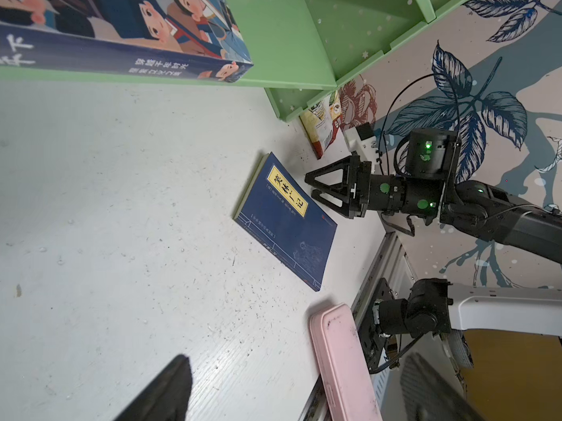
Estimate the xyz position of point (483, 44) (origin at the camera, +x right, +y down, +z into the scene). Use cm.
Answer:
(42.3, -32.5, 53.8)

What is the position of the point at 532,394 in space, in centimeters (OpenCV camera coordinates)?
(73.0, 50.1, 73.2)

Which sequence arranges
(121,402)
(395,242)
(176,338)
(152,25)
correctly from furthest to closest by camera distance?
(395,242) → (176,338) → (121,402) → (152,25)

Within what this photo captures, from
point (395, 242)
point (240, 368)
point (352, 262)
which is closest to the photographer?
point (240, 368)

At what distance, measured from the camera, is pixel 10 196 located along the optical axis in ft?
0.699

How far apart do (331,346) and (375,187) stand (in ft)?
0.768

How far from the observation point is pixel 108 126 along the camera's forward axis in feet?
0.916

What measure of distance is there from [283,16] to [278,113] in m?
0.164

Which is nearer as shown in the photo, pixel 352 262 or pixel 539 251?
pixel 539 251

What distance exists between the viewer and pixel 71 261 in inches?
8.95

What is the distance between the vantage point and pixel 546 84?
19.81 inches

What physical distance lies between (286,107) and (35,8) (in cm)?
41.0

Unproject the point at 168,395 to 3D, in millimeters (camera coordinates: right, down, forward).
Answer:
(-32, 50, 79)

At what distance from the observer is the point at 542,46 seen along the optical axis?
0.489 m

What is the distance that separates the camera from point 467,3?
53.1 centimetres

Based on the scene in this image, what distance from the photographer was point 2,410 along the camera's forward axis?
18.1cm

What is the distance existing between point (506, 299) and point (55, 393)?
0.549 meters

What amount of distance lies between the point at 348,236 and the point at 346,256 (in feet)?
0.159

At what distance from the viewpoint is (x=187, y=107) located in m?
0.360

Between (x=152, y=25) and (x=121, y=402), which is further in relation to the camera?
(x=121, y=402)

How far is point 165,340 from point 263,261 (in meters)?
0.154

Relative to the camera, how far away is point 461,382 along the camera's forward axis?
2.727 ft
